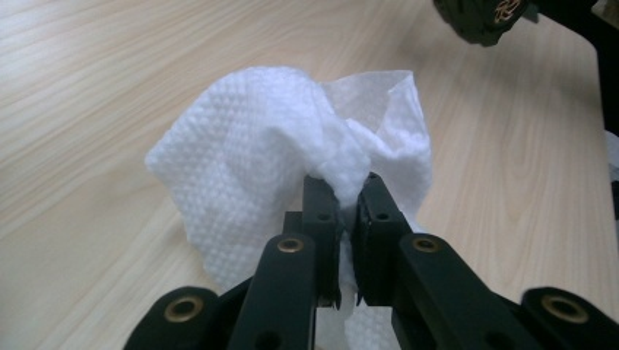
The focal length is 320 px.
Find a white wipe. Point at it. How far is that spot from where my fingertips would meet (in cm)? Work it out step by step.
Where the fingertips would meet: pixel (336, 196), depth ≈ 11.4 cm
White wipe: pixel (276, 127), depth ≈ 8.6 cm
Ahead = object depth − fingertip depth = 8.6 − 11.4 = -2.8 cm
Right of the fingertips ≈ -1.9 cm
Down from the fingertips ≈ -2.0 cm
Distance = √(ahead² + right² + down²) = √((-2.8)² + (-1.9)² + (-2.0)²) = 3.9 cm
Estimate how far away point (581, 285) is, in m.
0.176
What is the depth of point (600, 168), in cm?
24.3
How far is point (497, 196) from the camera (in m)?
0.196
